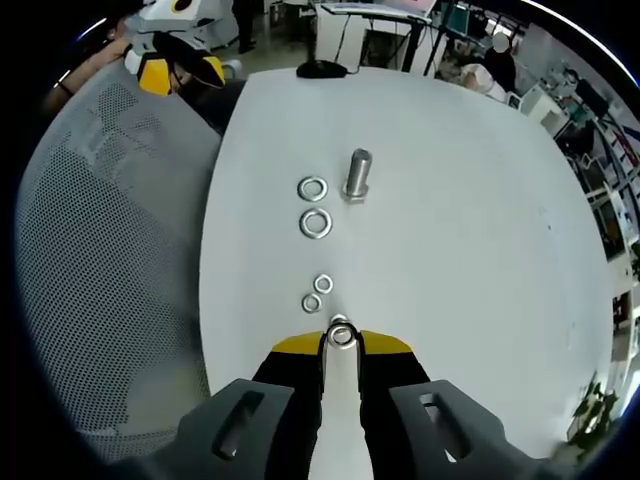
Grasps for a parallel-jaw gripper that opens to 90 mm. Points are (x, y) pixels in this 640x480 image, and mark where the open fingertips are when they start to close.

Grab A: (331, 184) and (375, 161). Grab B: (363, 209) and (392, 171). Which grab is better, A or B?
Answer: A

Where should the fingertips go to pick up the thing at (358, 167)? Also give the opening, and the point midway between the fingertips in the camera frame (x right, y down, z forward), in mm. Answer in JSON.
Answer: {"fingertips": [[342, 178], [373, 173]], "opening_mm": 35, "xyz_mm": [27, -66, 212]}

